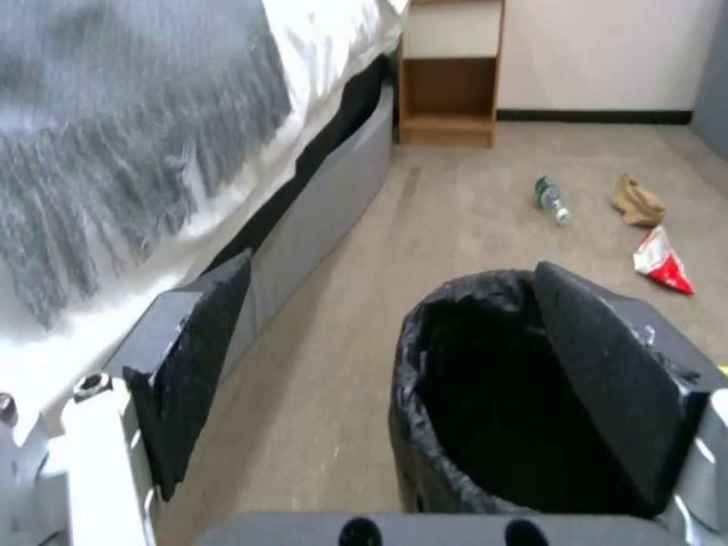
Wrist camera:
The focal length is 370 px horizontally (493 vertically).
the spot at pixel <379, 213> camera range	119.3 centimetres
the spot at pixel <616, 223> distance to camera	107.0 centimetres
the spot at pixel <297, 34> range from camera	63.0 centimetres
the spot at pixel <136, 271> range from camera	32.5 centimetres
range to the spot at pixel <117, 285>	30.6 centimetres
